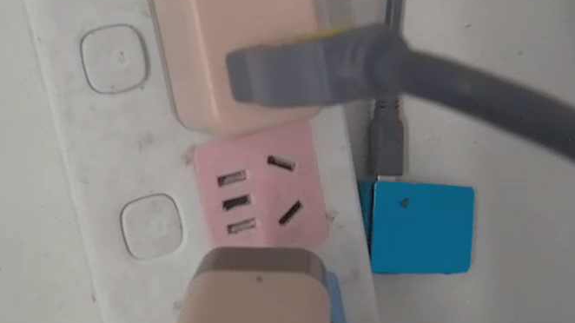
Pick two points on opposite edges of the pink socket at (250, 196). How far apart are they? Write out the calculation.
True size ≈ 3.3 cm
Edge pixels: (203, 206), (320, 183)
Size in the image = √((320 − 203)² + (206 − 183)²) = 119 px
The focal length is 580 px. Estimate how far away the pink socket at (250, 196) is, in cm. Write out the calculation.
Distance from the camera = focal length × true size ÷ size in the image = 580 × 3.3 ÷ 119 = 16.1 cm
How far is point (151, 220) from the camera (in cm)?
15.5
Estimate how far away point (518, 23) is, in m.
0.222
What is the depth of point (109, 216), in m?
0.153
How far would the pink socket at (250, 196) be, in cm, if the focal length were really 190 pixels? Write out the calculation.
Distance from the camera = focal length × true size ÷ size in the image = 190 × 3.3 ÷ 119 = 5.3 cm
